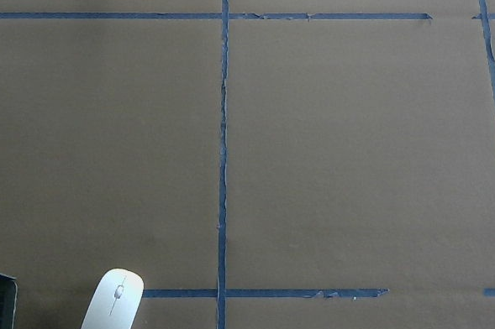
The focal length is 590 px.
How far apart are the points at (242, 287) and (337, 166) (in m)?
0.207
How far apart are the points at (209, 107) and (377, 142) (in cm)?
24.3
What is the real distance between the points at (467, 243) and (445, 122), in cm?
16.8
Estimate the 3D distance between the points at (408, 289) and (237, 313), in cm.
22.2
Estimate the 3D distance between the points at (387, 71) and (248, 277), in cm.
35.3
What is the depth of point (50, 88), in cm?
85.5
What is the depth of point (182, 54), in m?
0.872
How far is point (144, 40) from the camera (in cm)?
88.5
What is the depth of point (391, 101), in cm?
85.3
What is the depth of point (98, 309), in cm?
72.5
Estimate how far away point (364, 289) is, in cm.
75.8
